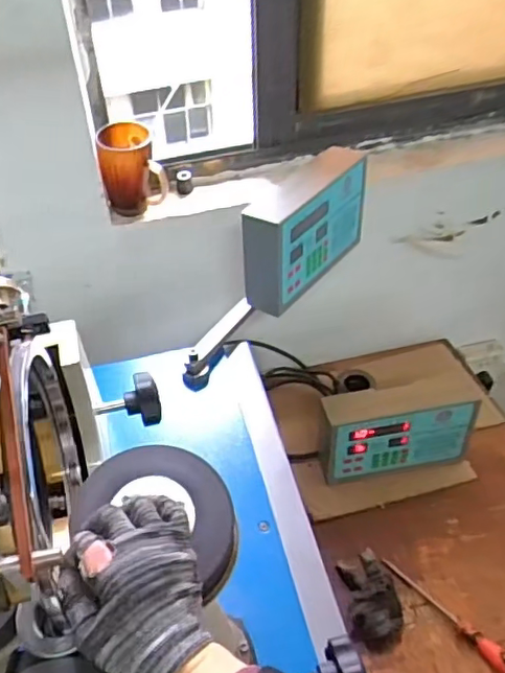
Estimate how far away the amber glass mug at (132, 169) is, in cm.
90.9
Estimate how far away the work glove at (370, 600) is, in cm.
84.1
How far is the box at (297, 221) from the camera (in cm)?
86.9
